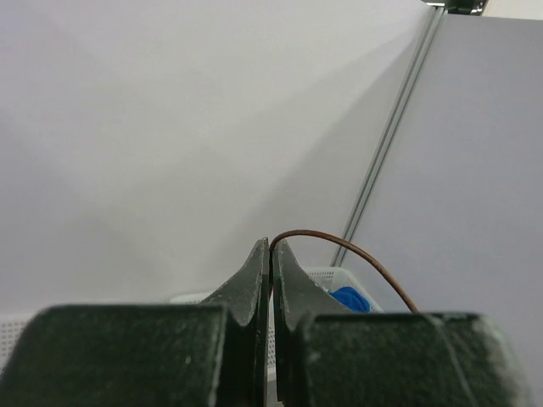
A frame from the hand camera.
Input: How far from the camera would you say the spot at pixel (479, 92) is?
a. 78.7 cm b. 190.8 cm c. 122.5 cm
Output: a.
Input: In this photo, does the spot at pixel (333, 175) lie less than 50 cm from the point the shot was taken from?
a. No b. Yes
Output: a.
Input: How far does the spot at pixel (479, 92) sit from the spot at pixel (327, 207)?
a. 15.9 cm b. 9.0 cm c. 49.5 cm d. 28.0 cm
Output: c.
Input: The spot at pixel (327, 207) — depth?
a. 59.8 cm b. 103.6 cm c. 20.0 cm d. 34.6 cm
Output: b.
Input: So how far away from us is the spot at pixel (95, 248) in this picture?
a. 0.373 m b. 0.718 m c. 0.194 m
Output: b.
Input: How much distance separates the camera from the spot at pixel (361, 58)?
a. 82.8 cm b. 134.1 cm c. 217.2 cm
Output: a.
